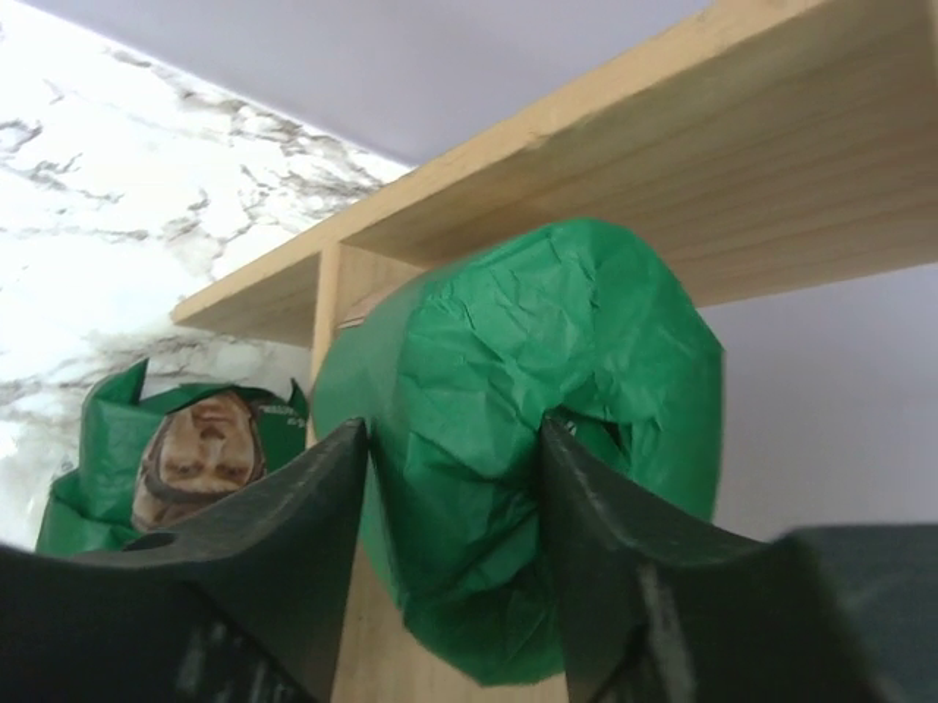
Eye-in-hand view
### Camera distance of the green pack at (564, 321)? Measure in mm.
140 mm

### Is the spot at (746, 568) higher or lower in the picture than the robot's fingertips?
lower

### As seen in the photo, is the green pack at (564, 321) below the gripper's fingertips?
no

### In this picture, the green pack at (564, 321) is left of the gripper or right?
right

